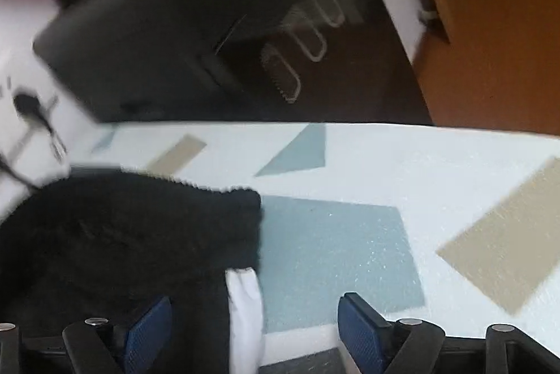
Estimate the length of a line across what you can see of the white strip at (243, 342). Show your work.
Physical size: about 1.5 cm
Opposite edges: (229, 343), (264, 342)
Apparent size = sqrt((264 - 229)^2 + (343 - 342)^2) = 35 px
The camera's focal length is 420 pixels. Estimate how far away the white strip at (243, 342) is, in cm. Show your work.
Distance = focal length * physical size / apparent size = 420 * 1.5 / 35 = 18.0 cm
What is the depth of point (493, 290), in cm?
14.3
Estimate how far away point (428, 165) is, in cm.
19.8
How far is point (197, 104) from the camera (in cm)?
39.8
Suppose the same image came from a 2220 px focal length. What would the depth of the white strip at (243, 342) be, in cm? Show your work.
Distance = focal length * physical size / apparent size = 2220 * 1.5 / 35 = 95.1 cm
